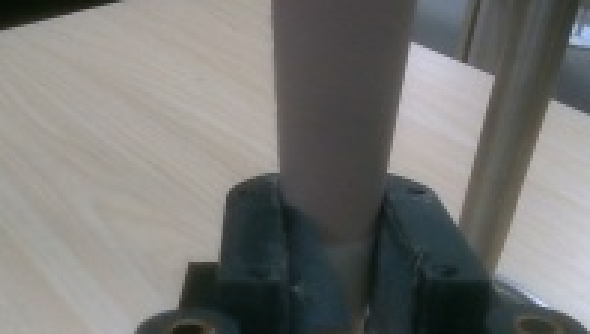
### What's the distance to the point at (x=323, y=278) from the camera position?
It's about 8.6 centimeters away.

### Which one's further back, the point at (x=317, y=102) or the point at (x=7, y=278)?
Probably the point at (x=7, y=278).

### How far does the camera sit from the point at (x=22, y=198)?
38.6 centimeters from the camera.

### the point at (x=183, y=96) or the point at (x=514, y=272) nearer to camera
It looks like the point at (x=514, y=272) is nearer.

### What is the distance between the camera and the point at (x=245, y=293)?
Close to 7.1 centimeters.

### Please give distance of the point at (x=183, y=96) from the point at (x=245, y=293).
About 44.2 centimeters, straight-line.

